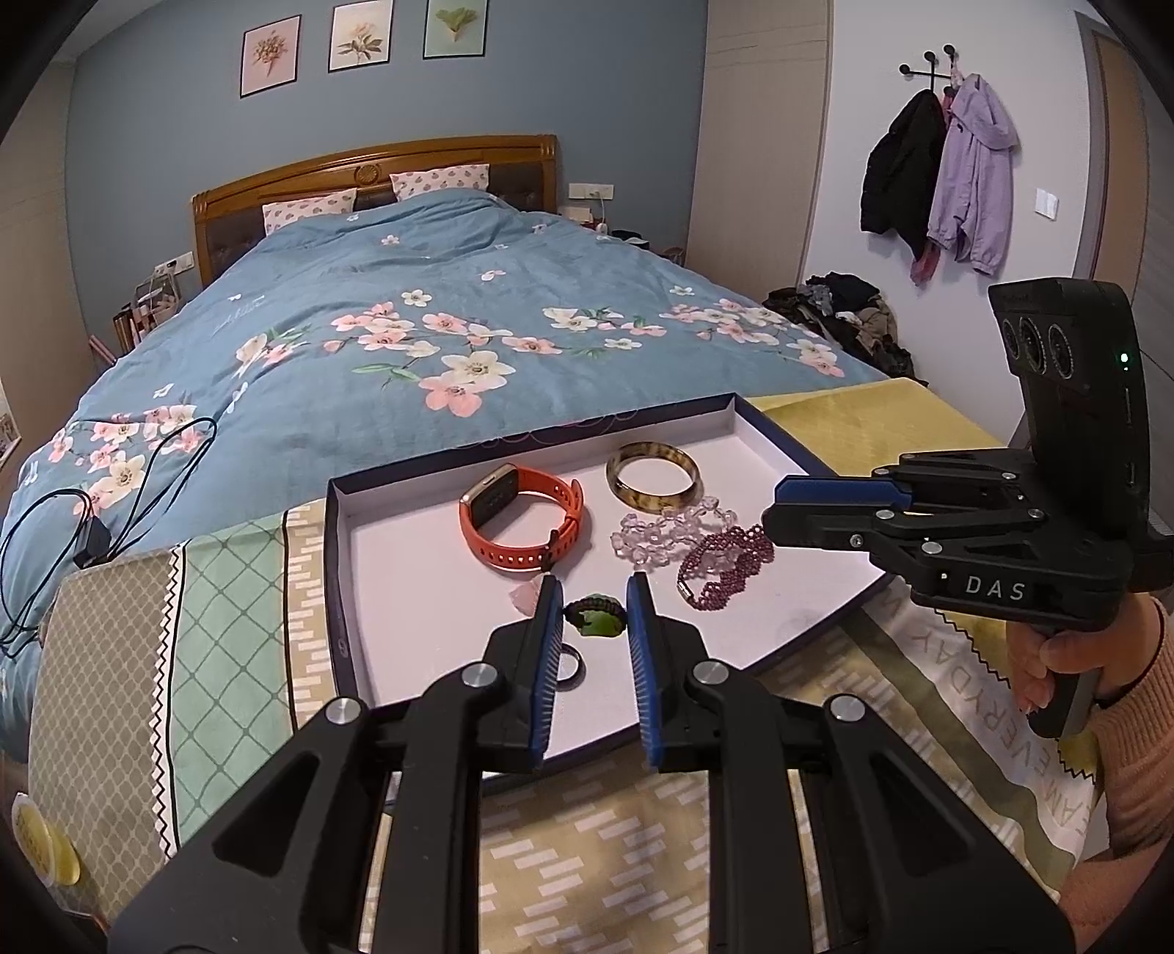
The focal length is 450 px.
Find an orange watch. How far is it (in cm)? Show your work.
Pixel: (491, 494)
Edge pixels: (458, 504), (578, 534)
Apparent size = √((578 - 458)² + (534 - 504)²) = 124 px
True size ≈ 6.6 cm
Depth = focal length · true size / apparent size = 450 · 6.6 / 124 = 24.0 cm
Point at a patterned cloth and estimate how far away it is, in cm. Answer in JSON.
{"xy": [593, 856], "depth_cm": 12.4}
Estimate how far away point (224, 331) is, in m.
0.678
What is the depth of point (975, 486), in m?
0.141
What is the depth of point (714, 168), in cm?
200.4
